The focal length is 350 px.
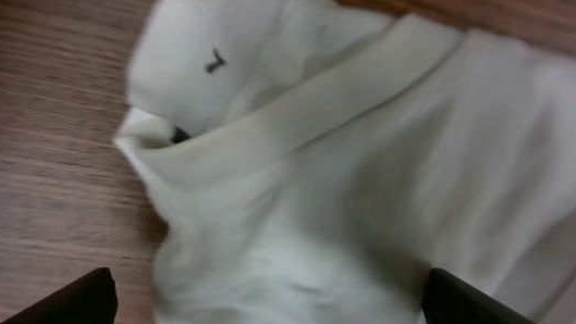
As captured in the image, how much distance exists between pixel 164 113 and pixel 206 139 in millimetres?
12

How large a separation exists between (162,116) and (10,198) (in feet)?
0.190

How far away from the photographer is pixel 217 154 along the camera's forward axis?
87 mm

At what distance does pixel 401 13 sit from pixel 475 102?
0.103 ft

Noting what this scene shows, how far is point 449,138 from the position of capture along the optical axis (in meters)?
0.098

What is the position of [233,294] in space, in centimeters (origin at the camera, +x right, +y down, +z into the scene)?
(-1.6, 3.8, 10.1)

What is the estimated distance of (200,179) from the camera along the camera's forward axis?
8.8cm

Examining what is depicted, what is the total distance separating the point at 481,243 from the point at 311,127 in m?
0.066

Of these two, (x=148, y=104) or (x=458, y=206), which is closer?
(x=148, y=104)

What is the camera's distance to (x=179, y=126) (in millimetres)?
87

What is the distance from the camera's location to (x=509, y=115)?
0.331 ft

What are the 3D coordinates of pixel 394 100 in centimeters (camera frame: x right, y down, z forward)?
(2.7, -1.6, 9.1)

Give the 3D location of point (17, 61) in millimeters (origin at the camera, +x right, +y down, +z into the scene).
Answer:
(-70, -26, 88)

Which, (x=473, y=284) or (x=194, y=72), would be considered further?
(x=473, y=284)

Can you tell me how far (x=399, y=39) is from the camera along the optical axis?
0.089m

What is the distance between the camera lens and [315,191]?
9.4cm

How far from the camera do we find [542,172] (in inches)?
4.24

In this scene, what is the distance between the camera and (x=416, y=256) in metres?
0.105

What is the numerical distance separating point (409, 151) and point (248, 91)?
4.6cm

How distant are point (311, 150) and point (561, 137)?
0.248 ft
